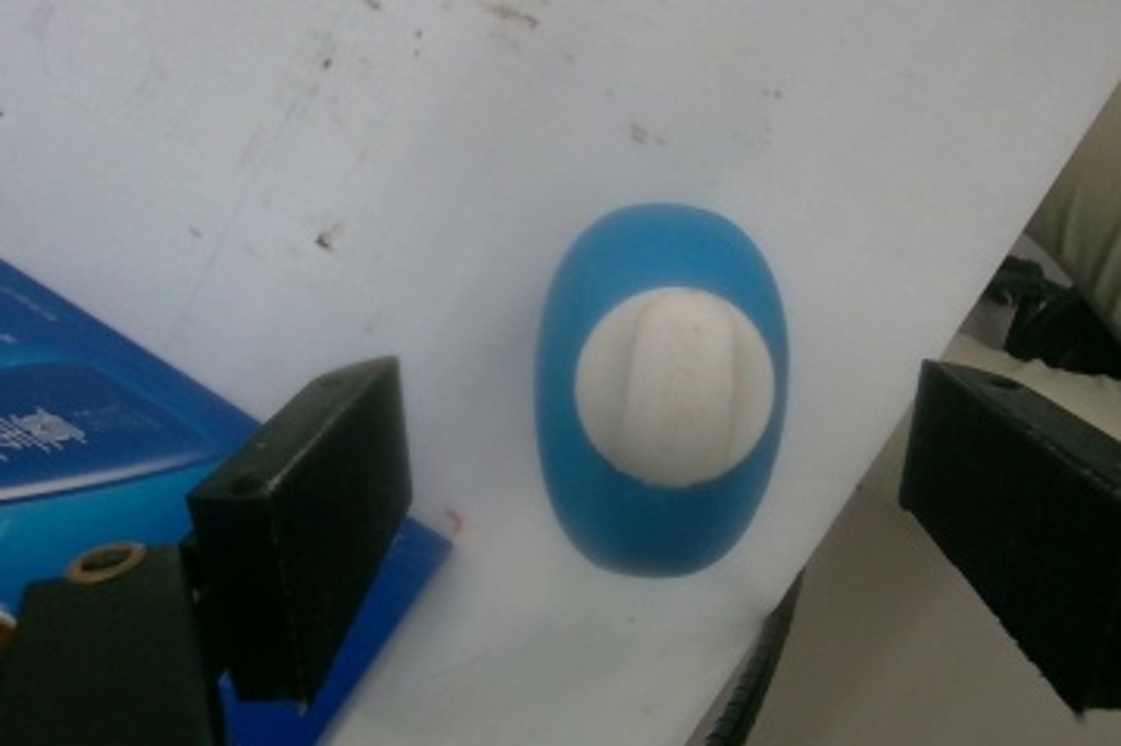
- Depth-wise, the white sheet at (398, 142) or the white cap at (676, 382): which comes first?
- the white cap
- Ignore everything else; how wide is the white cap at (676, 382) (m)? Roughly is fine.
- 0.03 meters
